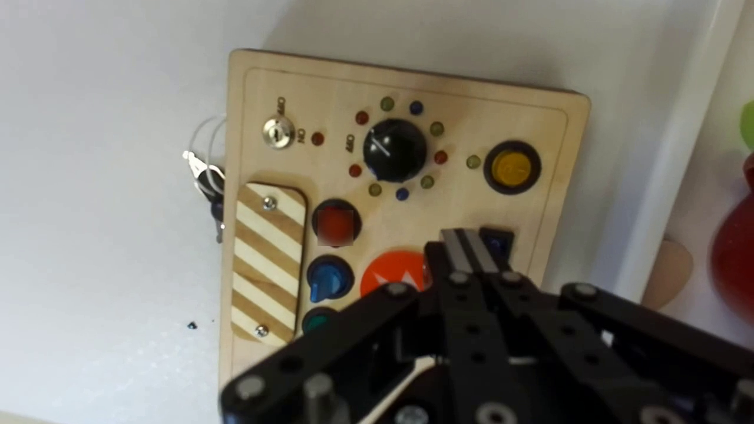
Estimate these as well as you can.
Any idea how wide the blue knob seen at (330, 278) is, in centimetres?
Roughly 2.2 centimetres
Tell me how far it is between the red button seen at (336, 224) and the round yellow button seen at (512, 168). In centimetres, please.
Roughly 7.9 centimetres
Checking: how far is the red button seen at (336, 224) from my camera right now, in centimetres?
Roughly 19.4 centimetres
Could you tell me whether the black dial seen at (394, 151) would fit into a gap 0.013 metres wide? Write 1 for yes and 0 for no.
0
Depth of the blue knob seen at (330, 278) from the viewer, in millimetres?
Roughly 200 millimetres
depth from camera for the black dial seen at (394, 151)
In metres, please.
Roughly 0.174 metres
